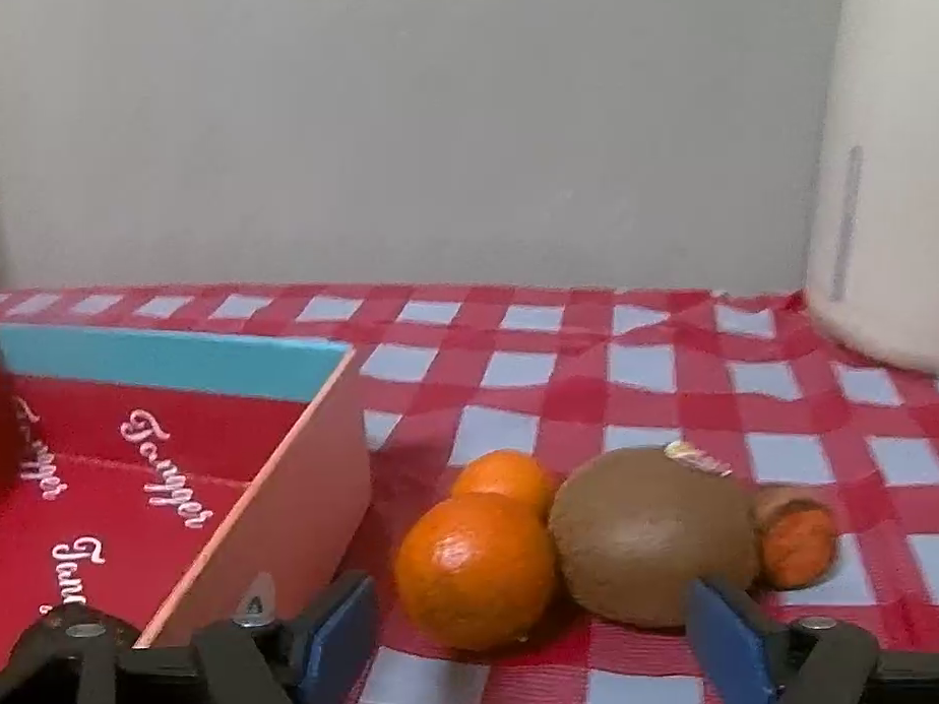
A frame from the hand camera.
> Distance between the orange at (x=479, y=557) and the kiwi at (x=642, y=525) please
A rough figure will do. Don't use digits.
four centimetres
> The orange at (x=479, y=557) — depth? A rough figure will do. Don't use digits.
eighteen centimetres
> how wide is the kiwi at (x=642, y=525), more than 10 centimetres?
no
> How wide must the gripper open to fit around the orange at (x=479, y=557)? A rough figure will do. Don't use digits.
four centimetres
